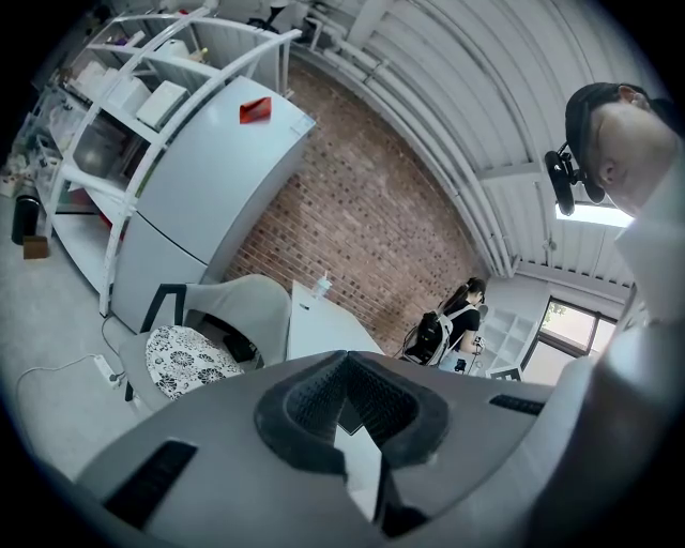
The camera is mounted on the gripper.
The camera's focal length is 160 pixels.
Q1. How far into the scene is the surface at (485, 282), counting from the camera?
A. 3.64 m
B. 2.42 m
C. 1.61 m
D. 5.49 m
A1. B

Q2. How far does the camera sit from the red brick wall @ (364, 214)?
A. 1.42 m
B. 0.70 m
A2. A

Q3. distance the red brick wall @ (364, 214) and the tall white refrigerator @ (203, 182)
A. 1.21 m
B. 2.56 m
C. 5.42 m
A3. A

Q4. Which is at a greater distance from the camera, the surface at (334, 168) or the tall white refrigerator @ (203, 182)?
A. the surface at (334, 168)
B. the tall white refrigerator @ (203, 182)
A4. A

Q5. What's the distance to the surface at (398, 330) from the camera position?
A. 1.86 m
B. 0.27 m
C. 0.52 m
D. 0.98 m
A5. A

Q6. For this image, is the surface at (379, 208) less than 3 m away from the camera?
A. Yes
B. No
A6. A

